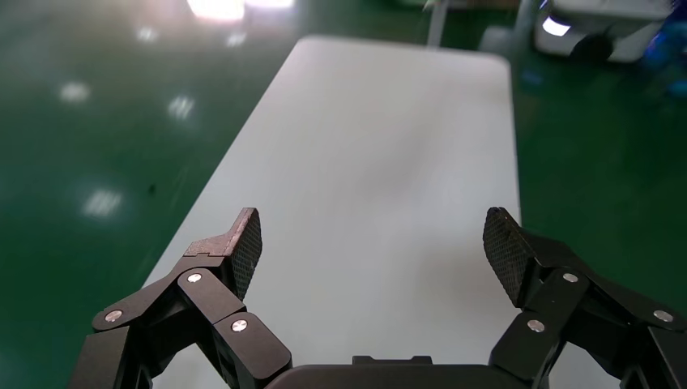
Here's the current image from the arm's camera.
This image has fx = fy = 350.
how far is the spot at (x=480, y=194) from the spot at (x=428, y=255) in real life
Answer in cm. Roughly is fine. 18
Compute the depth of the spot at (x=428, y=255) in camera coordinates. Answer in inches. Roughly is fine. 23
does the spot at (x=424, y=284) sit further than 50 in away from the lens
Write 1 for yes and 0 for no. 0
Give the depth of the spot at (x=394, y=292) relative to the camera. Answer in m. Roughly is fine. 0.55
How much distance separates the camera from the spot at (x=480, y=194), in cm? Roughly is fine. 67
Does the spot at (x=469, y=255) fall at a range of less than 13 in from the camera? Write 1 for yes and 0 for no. 0
